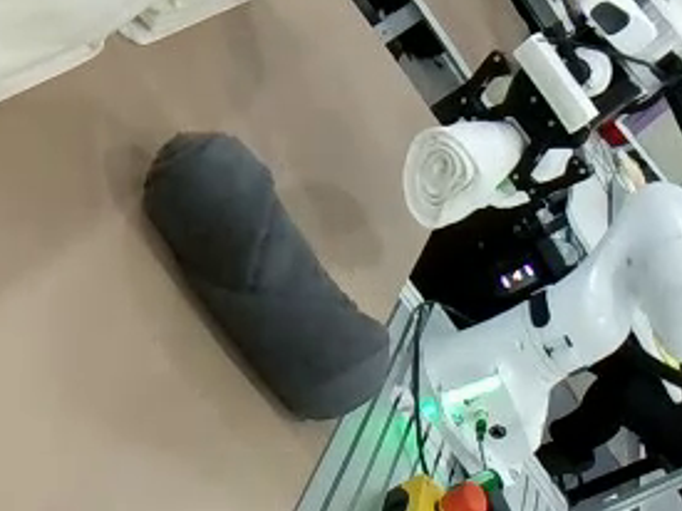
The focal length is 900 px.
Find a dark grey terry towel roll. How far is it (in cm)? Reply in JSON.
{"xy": [246, 259], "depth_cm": 55.1}
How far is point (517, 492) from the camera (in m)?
1.182
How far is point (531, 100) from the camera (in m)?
0.726
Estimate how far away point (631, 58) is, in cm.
65.8
